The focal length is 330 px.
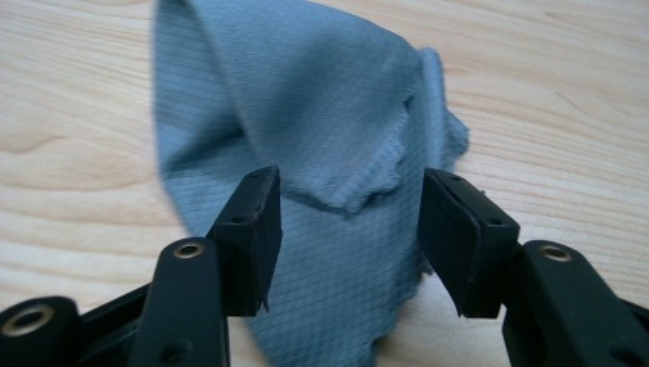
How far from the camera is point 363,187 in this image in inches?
4.29

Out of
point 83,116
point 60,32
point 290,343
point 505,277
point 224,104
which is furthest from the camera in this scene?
point 60,32

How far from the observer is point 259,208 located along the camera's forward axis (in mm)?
76

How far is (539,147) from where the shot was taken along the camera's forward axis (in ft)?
0.48

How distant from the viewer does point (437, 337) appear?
10.9 centimetres

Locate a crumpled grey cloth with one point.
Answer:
(306, 115)

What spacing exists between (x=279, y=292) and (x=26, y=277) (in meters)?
0.09

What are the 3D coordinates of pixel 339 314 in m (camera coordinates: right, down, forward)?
(0.004, 0.037, 0.093)

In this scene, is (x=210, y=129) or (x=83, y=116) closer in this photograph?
(x=210, y=129)

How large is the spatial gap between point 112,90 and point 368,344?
156mm

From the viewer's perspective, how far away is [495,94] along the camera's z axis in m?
0.16

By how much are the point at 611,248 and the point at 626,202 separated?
2.4 cm

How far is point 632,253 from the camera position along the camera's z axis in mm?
125

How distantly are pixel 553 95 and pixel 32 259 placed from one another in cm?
23.1

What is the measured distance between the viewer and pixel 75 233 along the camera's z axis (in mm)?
123

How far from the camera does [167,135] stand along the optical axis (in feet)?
0.40

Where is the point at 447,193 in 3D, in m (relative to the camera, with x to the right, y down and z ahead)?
(0.031, 0.003, 0.082)

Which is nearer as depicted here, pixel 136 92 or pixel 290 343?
pixel 290 343
